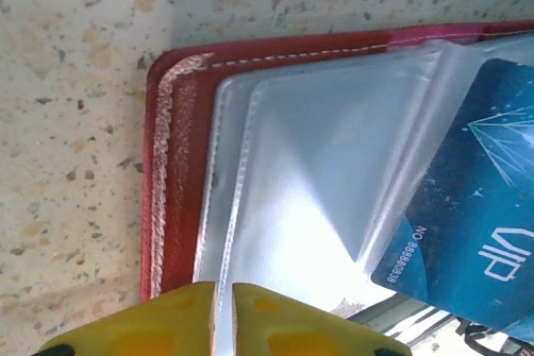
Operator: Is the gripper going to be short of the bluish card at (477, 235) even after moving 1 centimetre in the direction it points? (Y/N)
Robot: Y
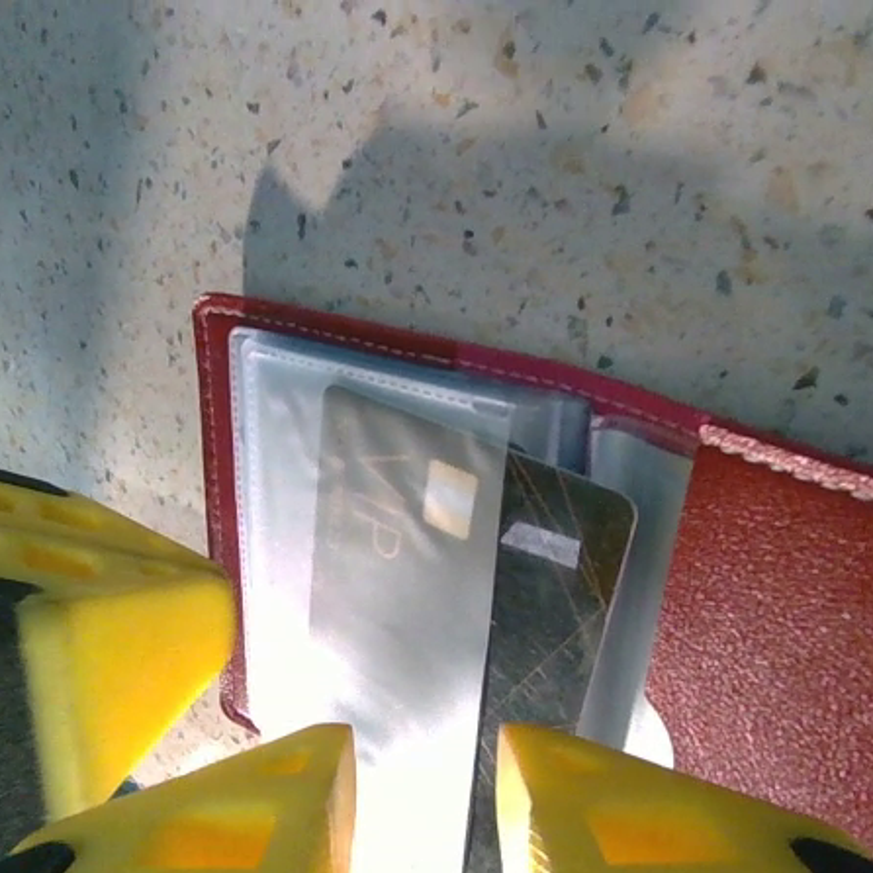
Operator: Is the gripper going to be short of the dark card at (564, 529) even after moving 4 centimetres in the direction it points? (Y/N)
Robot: N
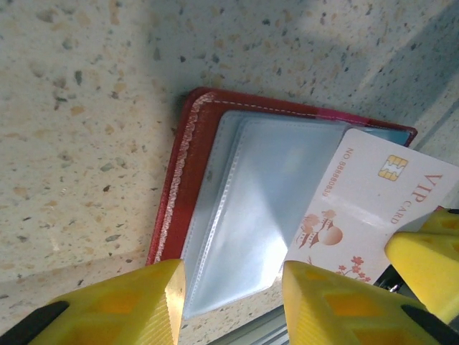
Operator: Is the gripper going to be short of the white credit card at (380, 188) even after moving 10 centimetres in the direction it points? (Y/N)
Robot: N
